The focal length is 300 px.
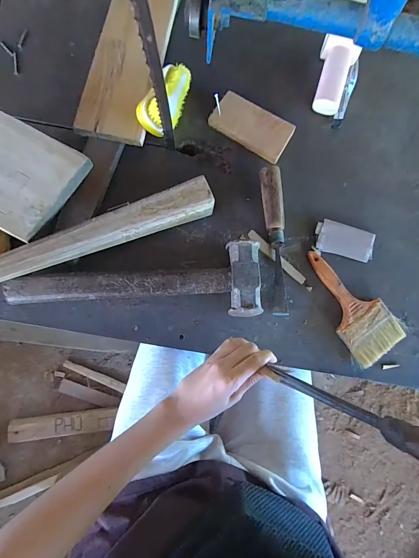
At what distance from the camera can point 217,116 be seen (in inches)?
20.49

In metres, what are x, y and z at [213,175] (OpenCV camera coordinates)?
(0.007, -0.171, 0.514)

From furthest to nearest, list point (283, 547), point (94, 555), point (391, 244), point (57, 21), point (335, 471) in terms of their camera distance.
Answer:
point (335, 471), point (57, 21), point (391, 244), point (94, 555), point (283, 547)

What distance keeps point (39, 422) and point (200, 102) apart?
1129 mm

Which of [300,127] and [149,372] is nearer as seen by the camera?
[149,372]

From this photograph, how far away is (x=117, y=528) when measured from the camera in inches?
14.21

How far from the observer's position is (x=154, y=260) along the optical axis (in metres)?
0.473

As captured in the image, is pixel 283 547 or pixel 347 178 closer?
pixel 283 547

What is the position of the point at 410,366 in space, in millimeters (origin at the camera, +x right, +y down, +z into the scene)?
(314, 137, 453)

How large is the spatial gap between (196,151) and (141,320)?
29.7 cm

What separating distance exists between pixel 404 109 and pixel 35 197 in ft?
2.137

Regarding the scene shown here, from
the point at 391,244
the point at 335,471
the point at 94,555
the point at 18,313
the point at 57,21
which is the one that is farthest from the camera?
the point at 335,471

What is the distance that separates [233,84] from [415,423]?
4.507ft

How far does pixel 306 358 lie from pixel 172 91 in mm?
462

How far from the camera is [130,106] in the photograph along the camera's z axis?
50.5 cm

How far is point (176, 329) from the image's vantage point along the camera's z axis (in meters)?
0.450

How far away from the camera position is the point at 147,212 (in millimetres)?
433

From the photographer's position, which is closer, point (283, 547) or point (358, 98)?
point (283, 547)

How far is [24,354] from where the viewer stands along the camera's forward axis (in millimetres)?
1106

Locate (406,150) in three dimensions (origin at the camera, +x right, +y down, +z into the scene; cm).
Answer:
(35.3, -22.9, 54.1)

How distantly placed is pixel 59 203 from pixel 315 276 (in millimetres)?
392

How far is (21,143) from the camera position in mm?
431

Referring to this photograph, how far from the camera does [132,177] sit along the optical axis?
0.504 m
